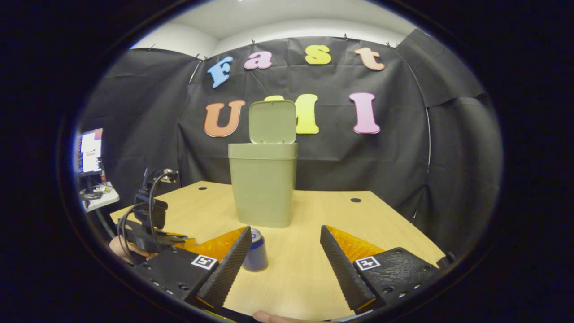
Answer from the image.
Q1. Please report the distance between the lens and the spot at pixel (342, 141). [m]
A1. ~0.784 m

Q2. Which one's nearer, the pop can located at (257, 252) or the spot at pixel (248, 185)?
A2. the pop can located at (257, 252)

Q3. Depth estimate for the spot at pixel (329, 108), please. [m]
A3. ~0.792 m

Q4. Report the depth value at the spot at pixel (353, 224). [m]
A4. ~0.429 m

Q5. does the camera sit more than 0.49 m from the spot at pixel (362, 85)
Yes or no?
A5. yes

